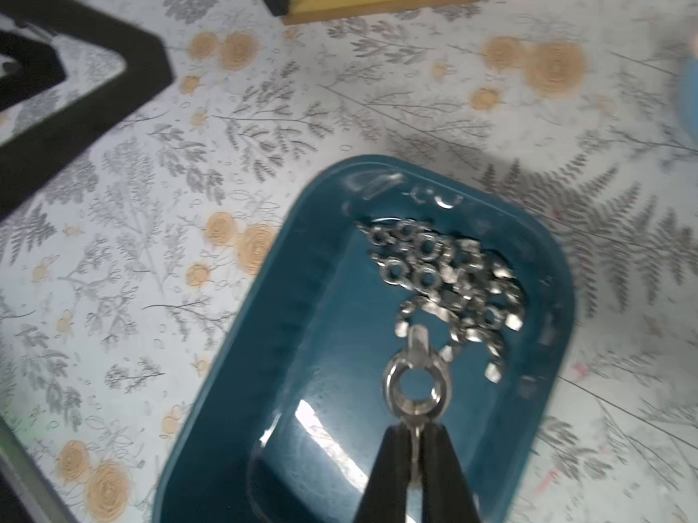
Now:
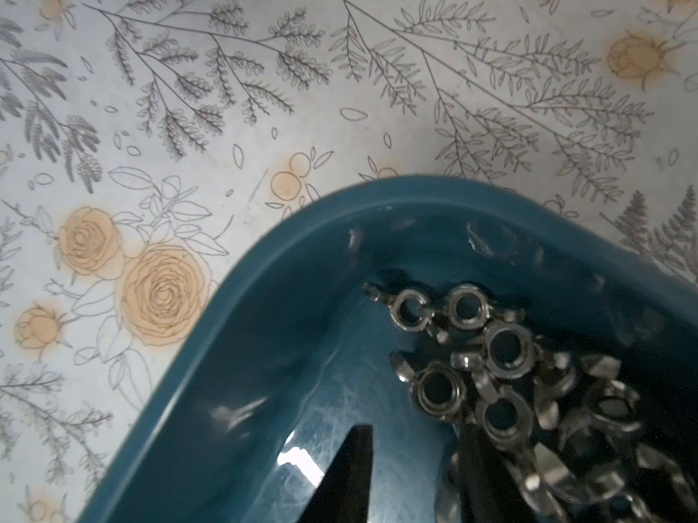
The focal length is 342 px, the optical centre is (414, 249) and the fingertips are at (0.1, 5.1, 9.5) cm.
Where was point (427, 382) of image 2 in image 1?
[389, 269]
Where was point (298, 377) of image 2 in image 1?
[325, 273]
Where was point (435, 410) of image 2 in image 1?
[393, 281]
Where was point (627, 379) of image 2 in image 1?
[483, 250]
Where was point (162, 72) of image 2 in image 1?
[252, 141]
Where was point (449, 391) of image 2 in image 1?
[400, 272]
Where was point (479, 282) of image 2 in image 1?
[410, 217]
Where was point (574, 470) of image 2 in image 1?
[462, 296]
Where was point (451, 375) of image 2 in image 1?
[401, 264]
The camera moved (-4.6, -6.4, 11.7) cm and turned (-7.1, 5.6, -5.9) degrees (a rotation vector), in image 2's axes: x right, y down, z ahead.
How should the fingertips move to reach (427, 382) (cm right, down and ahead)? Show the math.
Match in image 1: (389, 269)
Lens distortion: small
Without the rotation = (389, 269) rotated by (7.1, -5.6, 5.9) degrees = (355, 222)
Shift in y = 222 - 382 = -160 px
Pixels from centre = 222 - 249 = -27 px
Depth = (focal length × move down - pixels from centre × move ahead) / shift = (342 × (-6.4) - (-27) × 11.7) / (-160) = (-2188.8 - (-315.9)) / (-160) = -1872.9 / (-160) = 11.7 cm
Right of the camera ≈ 0.4 cm
Down from the camera ≈ 4.3 cm
From the fingertips = (right, down, depth) - fingertips = (0.4, 4.3, 11.7) - (0.1, 5.1, 9.5) = (0.3, -0.8, 2.2) cm
Is that point where the fingertips would close? no
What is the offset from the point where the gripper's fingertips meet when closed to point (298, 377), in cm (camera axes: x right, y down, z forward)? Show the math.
Match in image 1: (325, 273)
Lens distortion: small
Without the rotation = (325, 273) rotated by (7.1, -5.6, 5.9) degrees = (288, 219)
Shift in y = 219 - 377 = -158 px
Pixels from centre = 219 - 249 = -30 px
Depth = (focal length × move down - pixels from centre × move ahead) / shift = (342 × (-6.4) - (-30) × 11.7) / (-158) = (-2188.8 - (-351)) / (-158) = -1837.8 / (-158) = 11.6 cm
Right of the camera ≈ -3.9 cm
Down from the camera ≈ 4.1 cm
From the fingertips = (right, down, depth) - fingertips = (-3.9, 4.1, 11.6) - (0.1, 5.1, 9.5) = (-4.0, -1.0, 2.1) cm
Is that point where the fingertips would close? no
